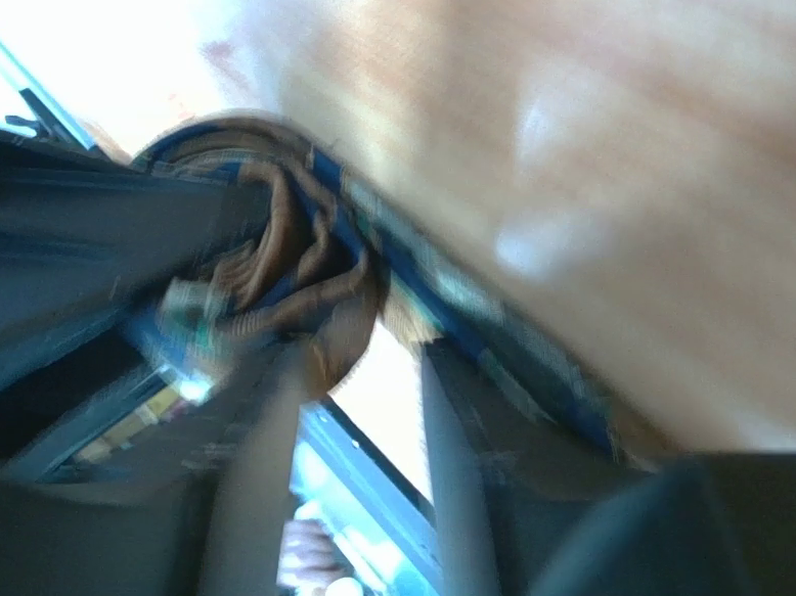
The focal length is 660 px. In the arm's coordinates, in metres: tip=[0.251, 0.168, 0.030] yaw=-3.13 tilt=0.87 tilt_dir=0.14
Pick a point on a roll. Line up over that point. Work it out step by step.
Roll: pixel (283, 236)
Spot straight below the gripper: (355, 347)
Error right in the picture: about -0.022 m
Error up in the picture: about 0.020 m
Picture right, in the arm's axes = (cos(yaw), sin(yaw)) = (cos(-3.13), sin(-3.13)) = (-1.000, -0.012)
Picture up, in the arm's axes = (-sin(yaw), cos(yaw)) = (0.012, -1.000)
Move = error right * picture right + error up * picture up = -0.022 * (-1.000, -0.012) + 0.020 * (0.012, -1.000) = (0.022, -0.020) m
New position = tip + move = (0.251, 0.168) + (0.022, -0.020) = (0.273, 0.148) m
Distance to move = sqrt(0.022^2 + (-0.020)^2) = 0.030 m
Lined up before the move (within 0.02 m)? 0.030 >= 0.02, so no
